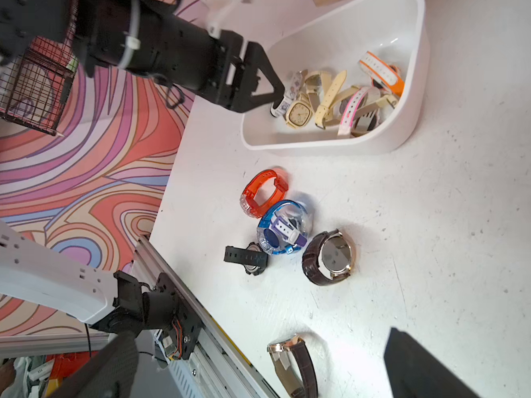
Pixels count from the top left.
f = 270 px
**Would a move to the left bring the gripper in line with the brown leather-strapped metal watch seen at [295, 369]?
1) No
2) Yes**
1

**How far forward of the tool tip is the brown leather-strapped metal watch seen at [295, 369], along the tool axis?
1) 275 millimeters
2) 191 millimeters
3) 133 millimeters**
3

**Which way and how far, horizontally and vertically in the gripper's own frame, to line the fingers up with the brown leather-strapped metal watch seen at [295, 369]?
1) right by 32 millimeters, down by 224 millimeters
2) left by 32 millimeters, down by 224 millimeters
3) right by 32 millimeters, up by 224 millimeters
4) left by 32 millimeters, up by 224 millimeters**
1

